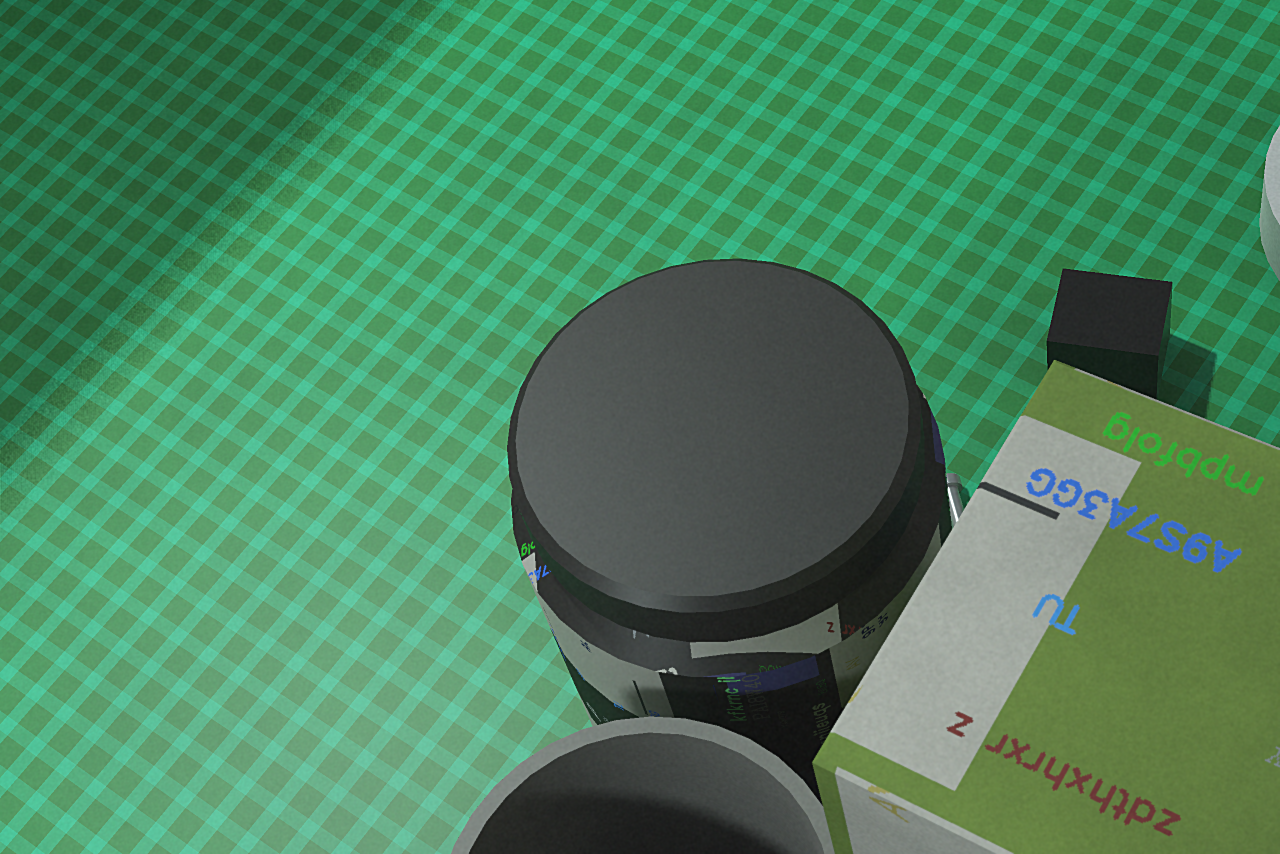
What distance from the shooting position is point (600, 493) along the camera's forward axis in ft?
1.282

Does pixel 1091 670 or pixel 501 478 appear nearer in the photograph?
pixel 1091 670

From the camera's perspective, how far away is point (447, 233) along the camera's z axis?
0.600 m

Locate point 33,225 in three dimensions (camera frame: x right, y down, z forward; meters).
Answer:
(-0.168, -0.056, 0.626)

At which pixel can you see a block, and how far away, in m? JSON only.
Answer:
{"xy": [1112, 328], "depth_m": 0.524}

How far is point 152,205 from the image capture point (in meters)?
0.622

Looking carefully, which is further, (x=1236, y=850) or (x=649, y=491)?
(x=649, y=491)

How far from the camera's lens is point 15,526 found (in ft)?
1.876

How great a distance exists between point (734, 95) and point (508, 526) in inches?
5.54

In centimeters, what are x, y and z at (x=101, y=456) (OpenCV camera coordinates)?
(-13.8, 0.8, 57.9)

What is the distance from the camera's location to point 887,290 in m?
0.566

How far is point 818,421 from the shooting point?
391 mm

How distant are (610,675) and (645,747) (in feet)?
0.061

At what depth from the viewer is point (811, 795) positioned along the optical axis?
377mm

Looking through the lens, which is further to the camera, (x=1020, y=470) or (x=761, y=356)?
(x=761, y=356)

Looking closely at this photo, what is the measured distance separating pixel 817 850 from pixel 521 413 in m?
0.092

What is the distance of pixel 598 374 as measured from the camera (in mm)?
404

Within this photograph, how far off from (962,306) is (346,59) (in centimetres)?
19.6
